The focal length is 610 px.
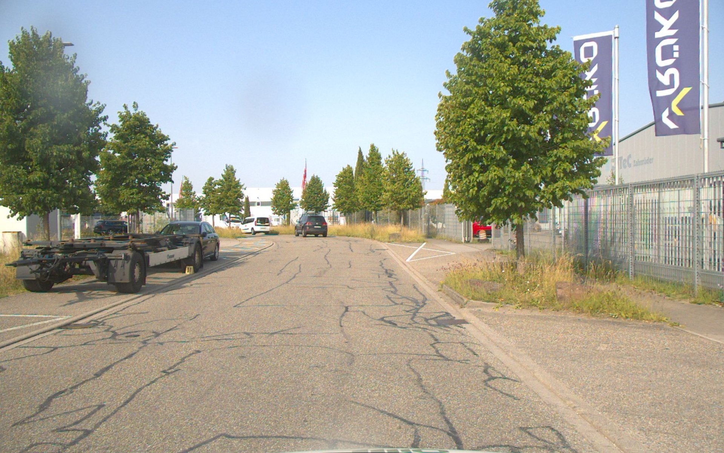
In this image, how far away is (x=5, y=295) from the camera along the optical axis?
13.1 meters

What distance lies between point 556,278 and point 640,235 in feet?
11.1

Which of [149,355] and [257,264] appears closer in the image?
[149,355]

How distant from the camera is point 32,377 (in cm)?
641

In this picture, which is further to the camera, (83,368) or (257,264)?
(257,264)

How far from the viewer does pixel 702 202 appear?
10.7 metres

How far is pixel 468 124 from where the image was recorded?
37.3 feet

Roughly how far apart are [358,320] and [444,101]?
4.72 meters

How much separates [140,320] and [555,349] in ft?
22.1

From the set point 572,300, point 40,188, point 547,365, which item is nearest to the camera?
point 547,365

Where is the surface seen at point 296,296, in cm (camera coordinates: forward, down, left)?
(1259, 146, 148)

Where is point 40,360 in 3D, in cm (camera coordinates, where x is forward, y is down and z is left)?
(731, 158, 393)

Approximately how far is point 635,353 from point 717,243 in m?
5.06

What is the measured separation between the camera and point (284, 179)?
218ft

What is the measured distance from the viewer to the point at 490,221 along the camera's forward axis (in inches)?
452

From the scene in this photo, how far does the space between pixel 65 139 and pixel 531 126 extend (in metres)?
12.8

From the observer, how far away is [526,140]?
35.2 ft

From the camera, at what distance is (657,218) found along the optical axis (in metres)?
12.7

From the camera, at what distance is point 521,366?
22.1ft

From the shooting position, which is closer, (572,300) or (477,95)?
(572,300)

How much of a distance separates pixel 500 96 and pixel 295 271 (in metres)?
9.52

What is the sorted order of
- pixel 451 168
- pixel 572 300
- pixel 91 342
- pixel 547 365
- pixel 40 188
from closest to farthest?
1. pixel 547 365
2. pixel 91 342
3. pixel 572 300
4. pixel 451 168
5. pixel 40 188

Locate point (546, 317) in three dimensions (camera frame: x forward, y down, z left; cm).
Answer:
(931, 137, -272)
